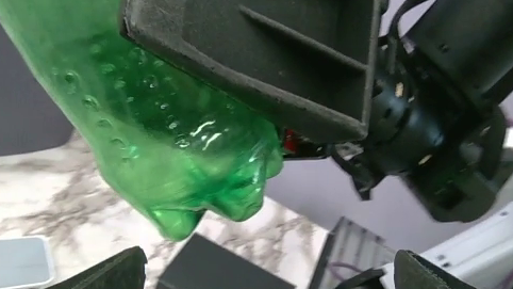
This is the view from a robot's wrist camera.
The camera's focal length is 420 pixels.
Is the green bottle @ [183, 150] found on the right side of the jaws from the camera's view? no
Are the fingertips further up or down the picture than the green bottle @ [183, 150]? down
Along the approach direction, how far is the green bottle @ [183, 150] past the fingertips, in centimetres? 1
